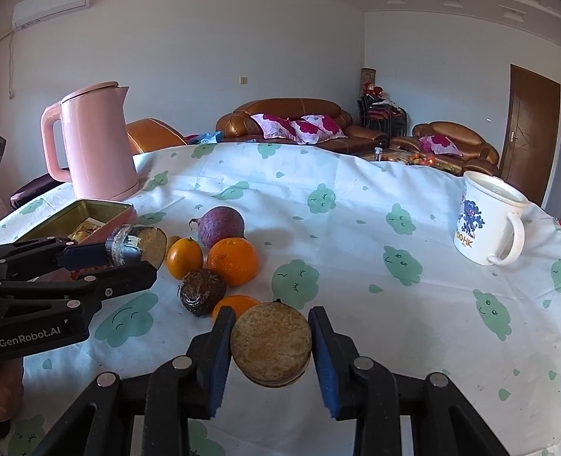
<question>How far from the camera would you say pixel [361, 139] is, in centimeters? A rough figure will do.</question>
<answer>305 cm</answer>
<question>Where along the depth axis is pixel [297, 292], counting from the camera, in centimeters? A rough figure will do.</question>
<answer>22 cm</answer>
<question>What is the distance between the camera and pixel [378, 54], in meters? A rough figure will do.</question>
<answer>3.51 m</answer>
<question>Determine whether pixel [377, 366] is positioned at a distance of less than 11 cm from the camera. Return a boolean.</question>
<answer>true</answer>
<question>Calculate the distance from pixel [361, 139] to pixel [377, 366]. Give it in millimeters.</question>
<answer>3357 mm</answer>
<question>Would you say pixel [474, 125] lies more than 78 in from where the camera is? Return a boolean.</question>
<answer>true</answer>
